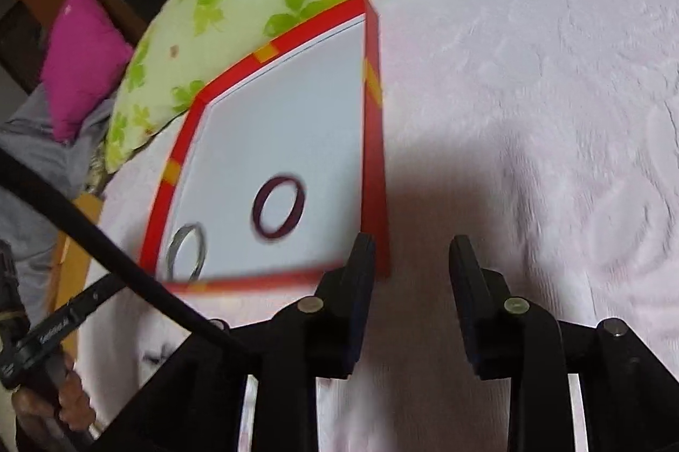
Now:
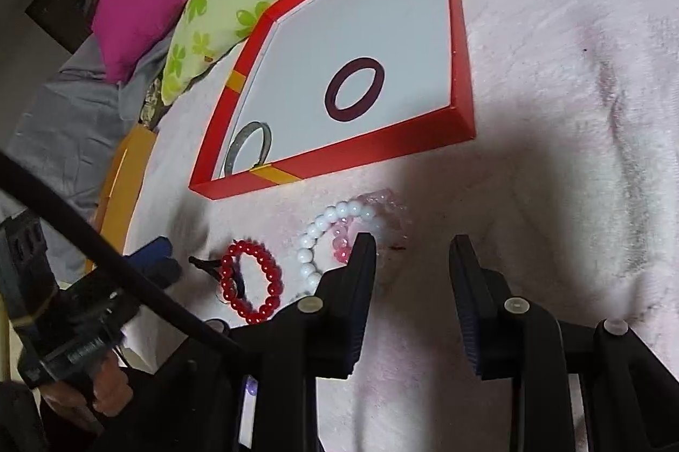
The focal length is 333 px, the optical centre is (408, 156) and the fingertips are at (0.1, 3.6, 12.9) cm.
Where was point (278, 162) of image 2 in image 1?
[212, 286]
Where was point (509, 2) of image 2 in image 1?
[432, 114]
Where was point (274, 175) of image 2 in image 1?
[210, 290]
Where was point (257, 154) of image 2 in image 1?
[194, 260]
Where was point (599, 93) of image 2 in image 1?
[515, 229]
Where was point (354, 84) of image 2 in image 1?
[277, 201]
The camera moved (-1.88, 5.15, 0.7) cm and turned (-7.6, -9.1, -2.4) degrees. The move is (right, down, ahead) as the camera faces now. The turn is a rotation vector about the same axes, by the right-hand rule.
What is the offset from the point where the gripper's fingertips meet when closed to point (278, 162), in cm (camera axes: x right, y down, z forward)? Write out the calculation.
Match in image 1: (212, 286)
Lens distortion: too large to triangulate
Depth ≈ 20.2 cm
Right of the camera ≈ -8.4 cm
Down from the camera ≈ 0.4 cm
From the fingertips = (right, down, depth) - fingertips = (-8.4, 0.4, 20.2) - (0.1, 3.6, 12.9) = (-8.5, -3.2, 7.3) cm
Between the fingers? no
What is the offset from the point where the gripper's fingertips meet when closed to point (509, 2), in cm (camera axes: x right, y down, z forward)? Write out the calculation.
Match in image 1: (432, 114)
Lens distortion: too large to triangulate
Depth ≈ 21.0 cm
Right of the camera ≈ 7.2 cm
Down from the camera ≈ -10.9 cm
From the fingertips = (right, down, depth) - fingertips = (7.2, -10.9, 21.0) - (0.1, 3.6, 12.9) = (7.1, -14.5, 8.1) cm
Between the fingers? no
